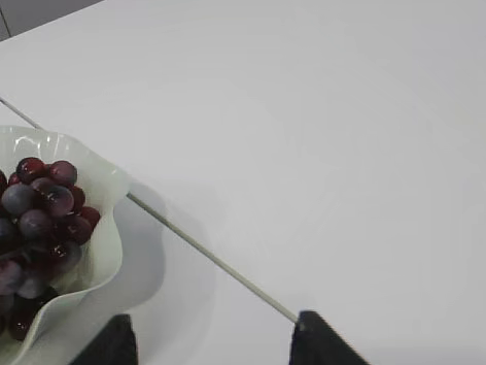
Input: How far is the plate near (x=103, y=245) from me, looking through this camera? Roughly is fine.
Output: About 30cm
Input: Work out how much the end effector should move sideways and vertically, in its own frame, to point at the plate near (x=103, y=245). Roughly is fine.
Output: 6cm to the left, 7cm down
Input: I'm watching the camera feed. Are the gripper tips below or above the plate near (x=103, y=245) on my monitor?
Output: Below
